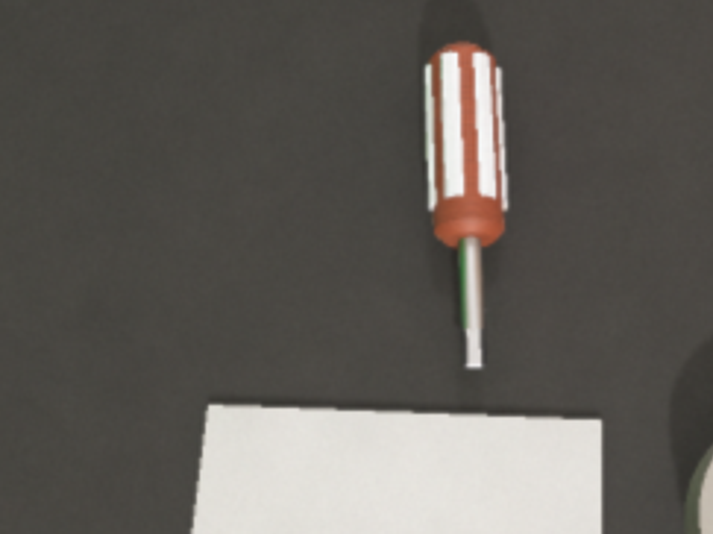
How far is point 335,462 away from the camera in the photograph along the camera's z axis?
0.26 metres

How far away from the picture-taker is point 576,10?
29.9 cm

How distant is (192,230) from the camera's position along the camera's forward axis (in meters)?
0.29

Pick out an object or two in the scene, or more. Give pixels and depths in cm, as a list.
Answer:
- screwdriver [467,174]: 26.5 cm

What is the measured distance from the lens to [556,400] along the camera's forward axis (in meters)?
0.26
